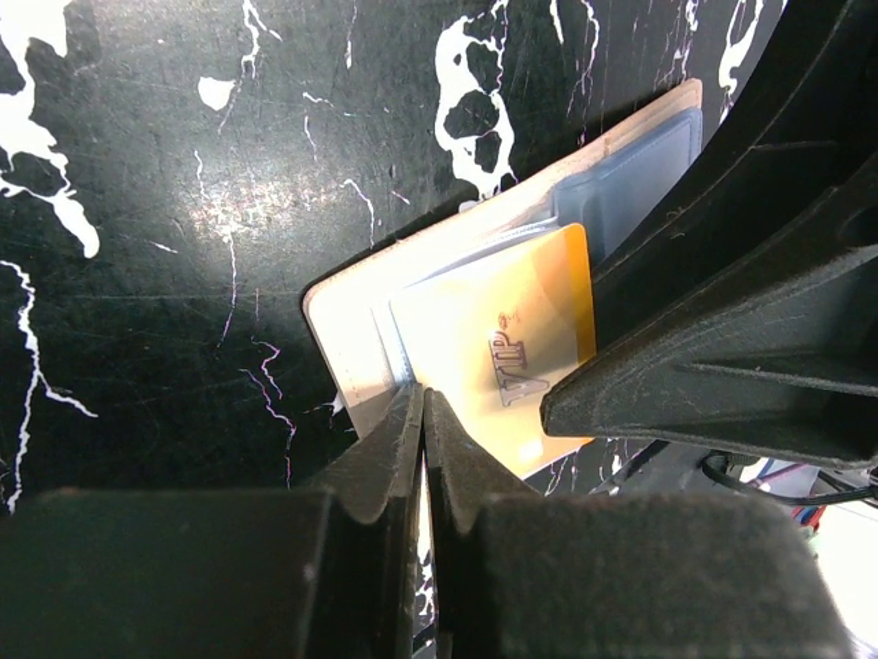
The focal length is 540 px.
Prompt: Would the gripper have to move left or right to meet the orange-yellow credit card at pixel (495,328)?
Response: right

Prompt: How far forward along the gripper's axis does the orange-yellow credit card at pixel (495,328) sit relative to the gripper's fingertips (millimeters)?
Response: 13 millimeters

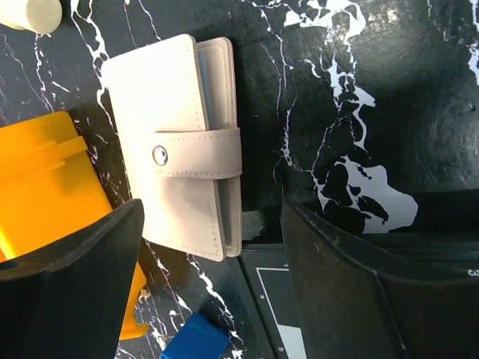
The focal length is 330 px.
Prompt: Would the gripper have to move left or right to meet the snap-closed card holder at pixel (173,92)?
Response: left

Prompt: How far forward along the gripper's axis does the yellow bin at pixel (29,179) sit relative to the gripper's fingertips (millimeters)?
Response: 37 millimeters

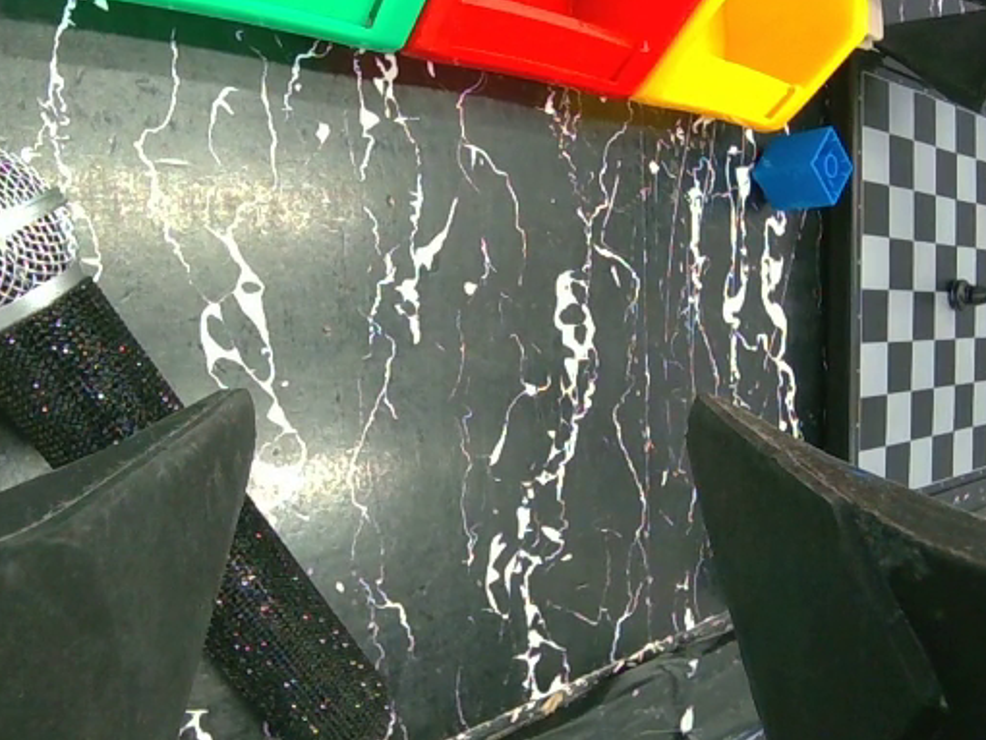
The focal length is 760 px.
Prompt: Would the gripper have to move left or right to meet the blue block at pixel (805,167)?
Response: right

Prompt: How far forward along the gripper's axis does the blue block at pixel (805,167) sit relative to the gripper's fingertips (millimeters)?
Response: 252 millimeters

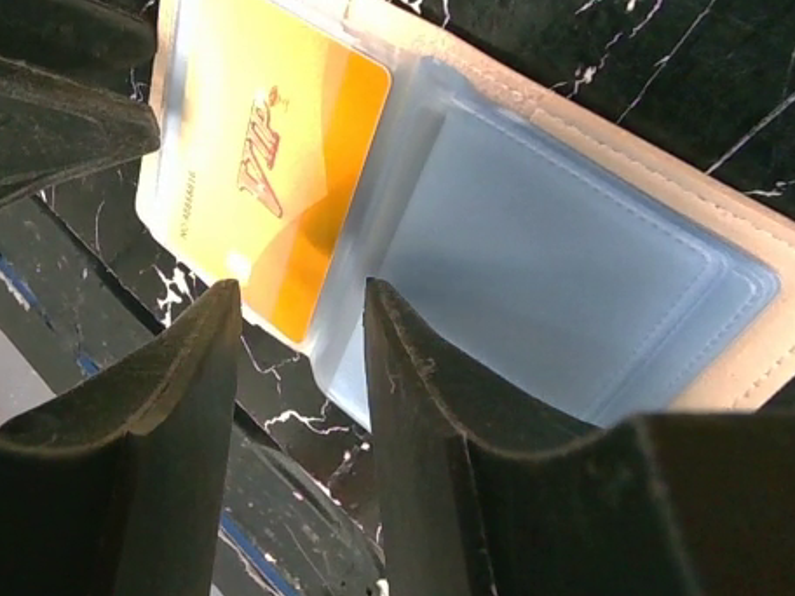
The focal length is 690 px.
Prompt: How far forward along the gripper's axis does the orange-yellow credit card at pixel (281,103) sit relative to the gripper's fingertips (millimeters)?
Response: 39 millimeters

